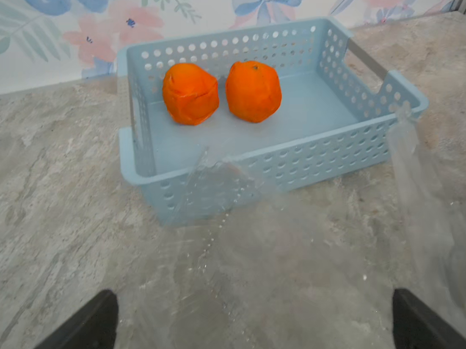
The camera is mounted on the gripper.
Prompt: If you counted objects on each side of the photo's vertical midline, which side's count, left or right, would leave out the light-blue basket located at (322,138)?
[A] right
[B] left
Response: B

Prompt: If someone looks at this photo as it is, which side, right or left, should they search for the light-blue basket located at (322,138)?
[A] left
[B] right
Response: B

